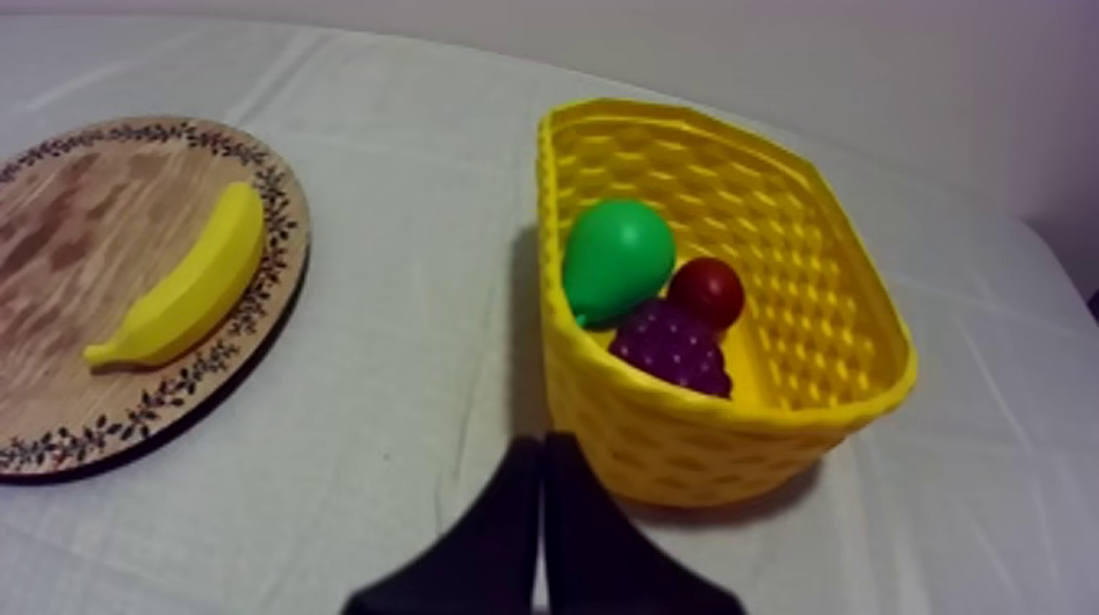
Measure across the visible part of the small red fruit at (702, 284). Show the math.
True size: about 4.4 cm
Opposite edges: (679, 270), (741, 310)
Apparent size = sqrt((741 - 679)^2 + (310 - 270)^2) = 74 px
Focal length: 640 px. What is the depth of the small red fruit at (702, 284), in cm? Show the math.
Distance = focal length * true size / apparent size = 640 * 4.4 / 74 = 38.1 cm
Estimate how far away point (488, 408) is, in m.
0.318
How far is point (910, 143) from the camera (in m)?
0.648
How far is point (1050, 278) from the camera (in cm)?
59.7
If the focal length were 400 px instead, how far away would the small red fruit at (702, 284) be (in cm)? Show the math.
Distance = focal length * true size / apparent size = 400 * 4.4 / 74 = 23.8 cm
